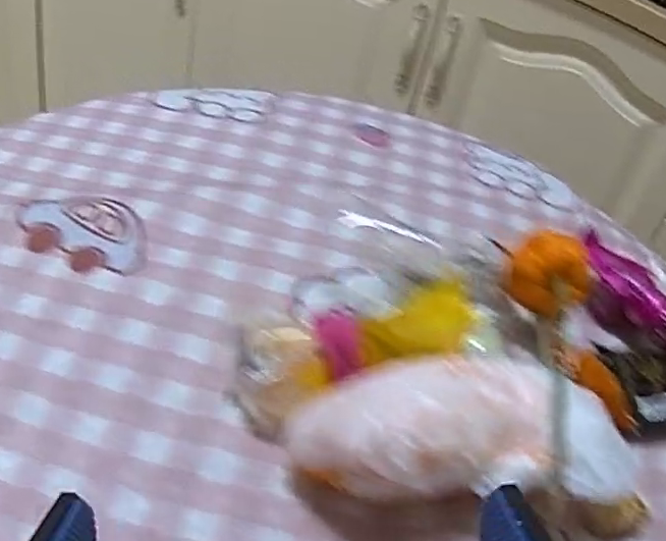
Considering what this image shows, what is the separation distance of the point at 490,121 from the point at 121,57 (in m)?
0.693

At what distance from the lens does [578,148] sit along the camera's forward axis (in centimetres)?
82.0

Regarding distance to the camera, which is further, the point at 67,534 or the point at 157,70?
the point at 157,70

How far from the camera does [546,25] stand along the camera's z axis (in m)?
0.752

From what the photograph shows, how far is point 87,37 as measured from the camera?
43.77 inches

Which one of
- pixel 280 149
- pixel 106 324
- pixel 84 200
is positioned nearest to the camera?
pixel 106 324

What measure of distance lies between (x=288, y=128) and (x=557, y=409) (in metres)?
0.243

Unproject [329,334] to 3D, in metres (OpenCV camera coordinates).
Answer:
(-0.001, 0.022, 0.216)

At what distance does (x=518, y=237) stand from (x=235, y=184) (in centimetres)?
15.9

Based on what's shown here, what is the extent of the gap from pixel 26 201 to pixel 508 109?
712 mm

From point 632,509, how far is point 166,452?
176 millimetres

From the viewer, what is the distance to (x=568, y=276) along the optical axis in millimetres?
256

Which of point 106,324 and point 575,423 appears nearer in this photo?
point 575,423

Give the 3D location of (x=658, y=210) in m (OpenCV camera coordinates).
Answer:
(0.462, -0.094, 0.806)

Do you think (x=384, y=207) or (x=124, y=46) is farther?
(x=124, y=46)

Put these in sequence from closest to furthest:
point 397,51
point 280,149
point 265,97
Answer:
point 280,149 < point 265,97 < point 397,51

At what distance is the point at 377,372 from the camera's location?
19.0 cm

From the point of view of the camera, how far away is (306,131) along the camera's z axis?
0.382m

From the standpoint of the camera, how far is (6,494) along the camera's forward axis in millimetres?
177

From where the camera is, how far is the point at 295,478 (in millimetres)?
209

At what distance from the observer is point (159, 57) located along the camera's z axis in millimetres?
1070

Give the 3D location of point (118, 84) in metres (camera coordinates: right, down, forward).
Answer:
(-0.413, -0.375, 1.148)
